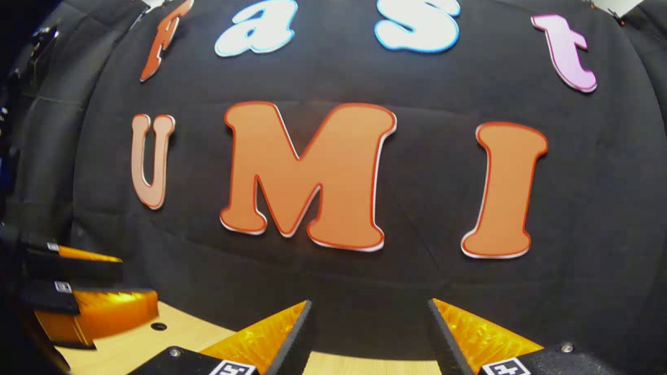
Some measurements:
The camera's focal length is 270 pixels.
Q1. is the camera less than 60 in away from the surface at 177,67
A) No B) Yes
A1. B)

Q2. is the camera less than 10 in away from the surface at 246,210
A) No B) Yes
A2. A)

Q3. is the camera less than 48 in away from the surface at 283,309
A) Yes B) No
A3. A)

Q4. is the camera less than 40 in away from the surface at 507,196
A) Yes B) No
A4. A)

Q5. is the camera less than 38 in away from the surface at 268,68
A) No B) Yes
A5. B)

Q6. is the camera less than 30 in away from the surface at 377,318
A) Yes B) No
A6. A)

